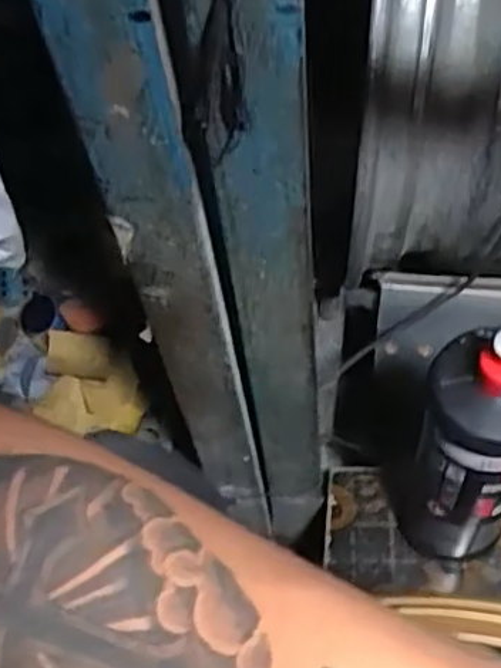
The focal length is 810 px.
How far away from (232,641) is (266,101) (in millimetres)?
213

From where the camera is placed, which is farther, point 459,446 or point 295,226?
point 459,446

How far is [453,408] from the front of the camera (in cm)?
46.4

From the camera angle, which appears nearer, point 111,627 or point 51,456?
point 111,627

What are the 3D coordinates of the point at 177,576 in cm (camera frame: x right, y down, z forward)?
(-2.2, 7.1, 23.3)

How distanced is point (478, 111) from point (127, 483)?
0.41 metres

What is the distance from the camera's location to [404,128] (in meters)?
0.56

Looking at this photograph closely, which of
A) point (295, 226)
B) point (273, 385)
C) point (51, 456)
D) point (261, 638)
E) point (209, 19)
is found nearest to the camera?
point (261, 638)

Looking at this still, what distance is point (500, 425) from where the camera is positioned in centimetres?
45.5

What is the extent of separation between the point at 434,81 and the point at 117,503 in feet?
1.33

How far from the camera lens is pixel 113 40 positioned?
1.099 feet

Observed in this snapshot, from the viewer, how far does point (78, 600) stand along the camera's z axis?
0.780 ft

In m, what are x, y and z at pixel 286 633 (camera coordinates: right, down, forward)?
(0.010, 0.082, 0.216)

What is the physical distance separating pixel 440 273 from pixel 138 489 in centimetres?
48.0

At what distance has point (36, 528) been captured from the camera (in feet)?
0.82

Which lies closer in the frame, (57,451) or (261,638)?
(261,638)

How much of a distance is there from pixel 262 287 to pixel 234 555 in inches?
8.88

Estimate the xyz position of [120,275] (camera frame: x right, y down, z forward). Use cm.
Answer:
(-12.9, -5.7, 82.8)

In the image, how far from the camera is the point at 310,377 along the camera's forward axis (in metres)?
0.52

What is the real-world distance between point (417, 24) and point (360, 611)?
1.445 feet

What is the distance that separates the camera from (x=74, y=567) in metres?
0.24

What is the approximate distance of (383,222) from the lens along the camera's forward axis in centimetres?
62.7

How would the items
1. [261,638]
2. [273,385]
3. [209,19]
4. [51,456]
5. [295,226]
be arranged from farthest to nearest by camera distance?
[273,385], [295,226], [209,19], [51,456], [261,638]
